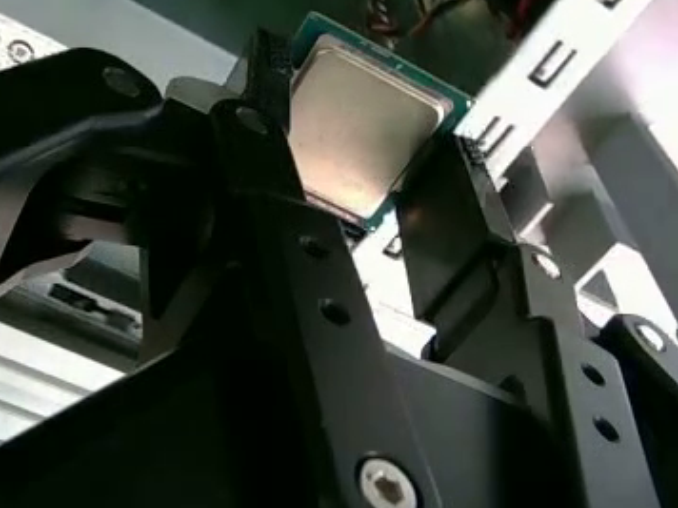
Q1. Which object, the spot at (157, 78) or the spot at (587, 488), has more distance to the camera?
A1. The spot at (157, 78).

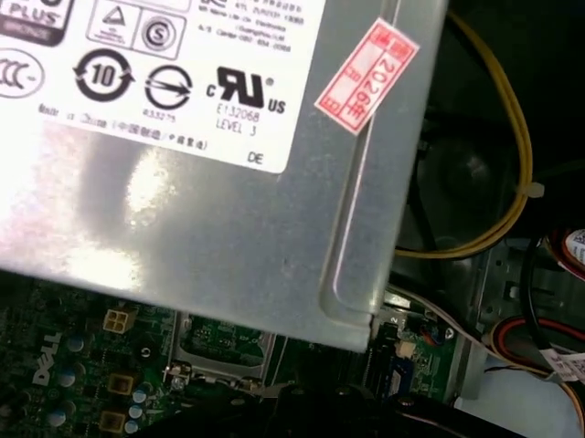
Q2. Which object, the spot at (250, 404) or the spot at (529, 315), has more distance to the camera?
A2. The spot at (529, 315).

